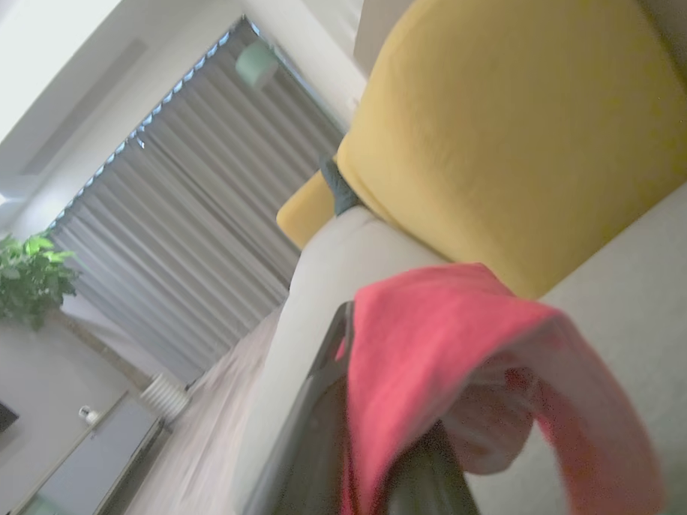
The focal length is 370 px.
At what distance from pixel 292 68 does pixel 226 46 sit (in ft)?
2.171

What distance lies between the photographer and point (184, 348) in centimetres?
396.4

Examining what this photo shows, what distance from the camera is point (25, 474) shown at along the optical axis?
2.242 meters

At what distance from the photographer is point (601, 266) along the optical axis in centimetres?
32.7

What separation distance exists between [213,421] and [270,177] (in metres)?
2.276

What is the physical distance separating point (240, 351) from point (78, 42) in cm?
265.8

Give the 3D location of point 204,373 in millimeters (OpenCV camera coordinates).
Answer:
(-1517, 1272, 4015)

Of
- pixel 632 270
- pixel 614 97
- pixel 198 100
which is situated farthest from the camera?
pixel 198 100

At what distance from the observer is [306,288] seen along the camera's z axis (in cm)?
135.9

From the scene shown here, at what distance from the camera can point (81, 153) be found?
11.722 ft

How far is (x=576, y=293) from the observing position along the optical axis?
0.322m

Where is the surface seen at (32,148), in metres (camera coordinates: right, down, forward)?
(-2.615, -0.914, 3.210)

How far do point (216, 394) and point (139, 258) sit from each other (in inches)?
70.53

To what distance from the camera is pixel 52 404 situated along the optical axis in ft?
8.898

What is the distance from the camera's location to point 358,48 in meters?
1.479

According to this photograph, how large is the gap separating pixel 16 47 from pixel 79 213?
160.6 centimetres

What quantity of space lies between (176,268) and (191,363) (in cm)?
104.4

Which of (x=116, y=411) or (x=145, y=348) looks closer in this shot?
(x=116, y=411)

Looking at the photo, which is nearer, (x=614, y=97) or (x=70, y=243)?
(x=614, y=97)

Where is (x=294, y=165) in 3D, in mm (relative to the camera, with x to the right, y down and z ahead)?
(-469, -883, 3651)

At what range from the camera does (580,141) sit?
1.350ft

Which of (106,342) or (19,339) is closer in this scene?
(19,339)

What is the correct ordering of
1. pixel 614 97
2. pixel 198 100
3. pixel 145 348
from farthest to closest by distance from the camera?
pixel 145 348 > pixel 198 100 > pixel 614 97
